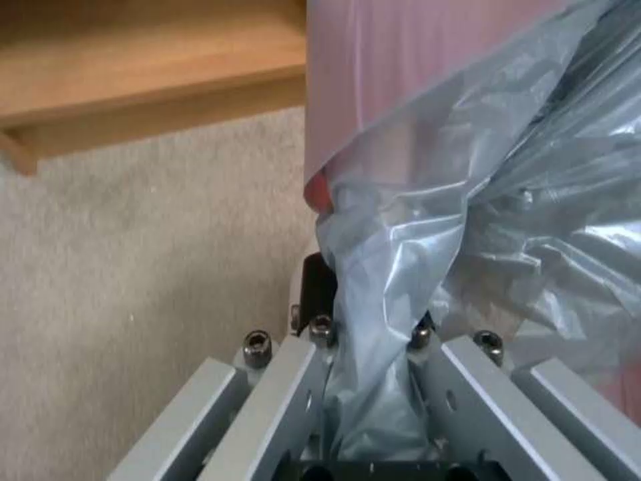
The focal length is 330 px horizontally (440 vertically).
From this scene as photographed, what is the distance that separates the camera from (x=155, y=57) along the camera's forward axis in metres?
0.382

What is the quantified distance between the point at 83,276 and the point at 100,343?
0.063 metres

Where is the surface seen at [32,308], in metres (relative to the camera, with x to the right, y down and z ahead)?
(-0.298, 0.053, 0.335)

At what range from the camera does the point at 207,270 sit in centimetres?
37.4

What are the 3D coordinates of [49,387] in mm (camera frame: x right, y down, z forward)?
(-264, 107, 315)

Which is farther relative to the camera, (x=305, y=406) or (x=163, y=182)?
(x=163, y=182)

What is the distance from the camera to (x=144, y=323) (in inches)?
13.61

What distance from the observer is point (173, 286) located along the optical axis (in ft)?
1.190

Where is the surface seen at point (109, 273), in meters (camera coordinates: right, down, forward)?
(-0.232, 0.027, 0.357)

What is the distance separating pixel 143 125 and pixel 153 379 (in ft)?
0.753

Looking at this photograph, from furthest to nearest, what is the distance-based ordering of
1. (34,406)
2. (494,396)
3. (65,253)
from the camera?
1. (65,253)
2. (34,406)
3. (494,396)

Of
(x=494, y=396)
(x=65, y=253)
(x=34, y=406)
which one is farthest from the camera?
(x=65, y=253)

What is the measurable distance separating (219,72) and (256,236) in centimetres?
15.2

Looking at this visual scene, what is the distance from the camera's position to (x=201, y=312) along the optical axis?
35.8 centimetres

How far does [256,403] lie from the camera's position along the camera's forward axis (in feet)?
0.249

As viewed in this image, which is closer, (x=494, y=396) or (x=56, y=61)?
(x=494, y=396)

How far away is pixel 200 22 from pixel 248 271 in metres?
0.245

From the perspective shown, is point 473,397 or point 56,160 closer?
point 473,397

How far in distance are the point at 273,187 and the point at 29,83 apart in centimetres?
27.2

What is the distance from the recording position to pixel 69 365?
12.72 inches

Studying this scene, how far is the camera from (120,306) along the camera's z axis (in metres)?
0.348

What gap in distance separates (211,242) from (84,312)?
139 millimetres

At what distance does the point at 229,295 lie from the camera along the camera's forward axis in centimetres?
36.8
